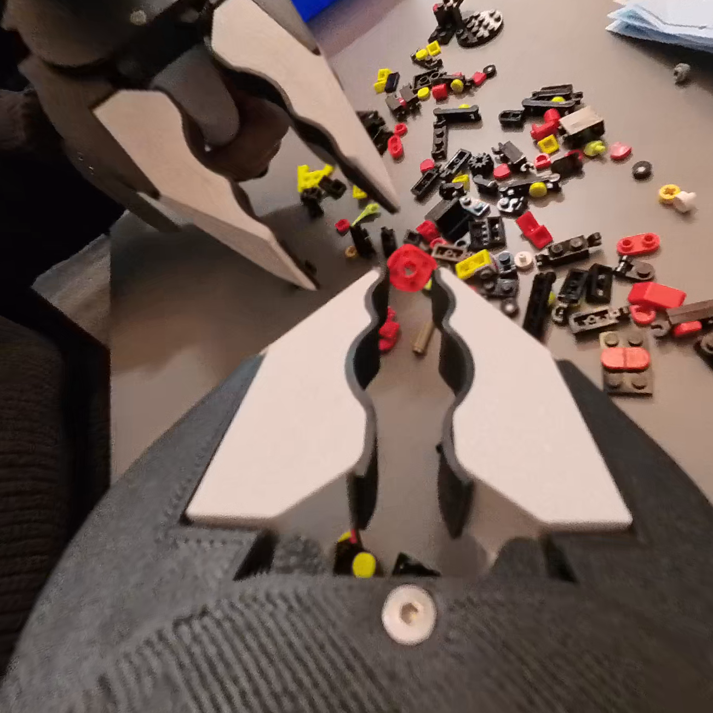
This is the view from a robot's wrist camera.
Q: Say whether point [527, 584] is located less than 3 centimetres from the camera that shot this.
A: nope
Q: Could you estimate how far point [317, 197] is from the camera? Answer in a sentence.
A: Point [317, 197] sits 27 centimetres from the camera.
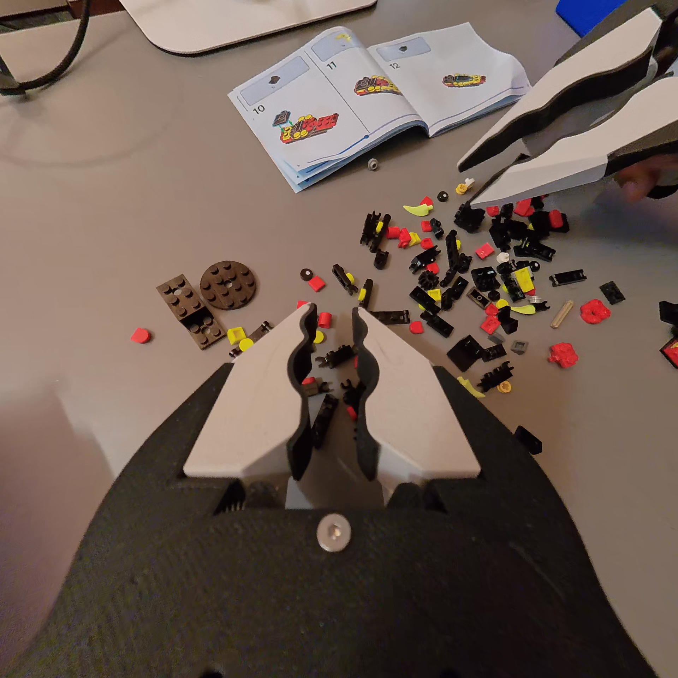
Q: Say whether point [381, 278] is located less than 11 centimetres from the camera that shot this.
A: nope
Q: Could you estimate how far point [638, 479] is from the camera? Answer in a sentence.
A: Point [638, 479] sits 18 centimetres from the camera.
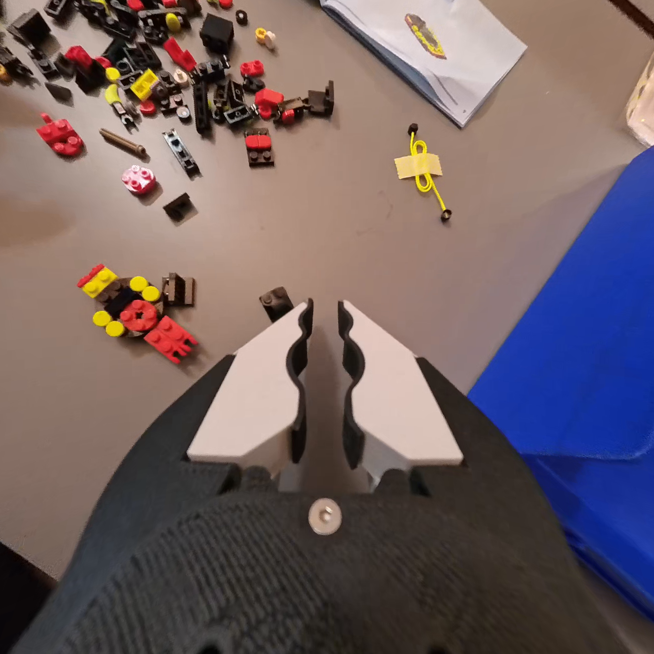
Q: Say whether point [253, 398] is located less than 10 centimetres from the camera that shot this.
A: yep
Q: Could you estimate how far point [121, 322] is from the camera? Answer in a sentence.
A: Point [121, 322] sits 14 centimetres from the camera.
